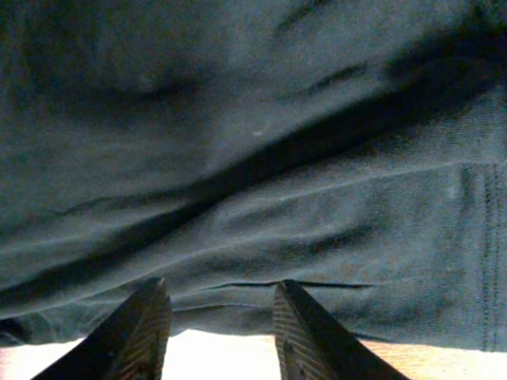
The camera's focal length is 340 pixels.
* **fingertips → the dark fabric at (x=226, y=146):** 74 millimetres
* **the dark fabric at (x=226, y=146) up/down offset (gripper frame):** up: 27 millimetres
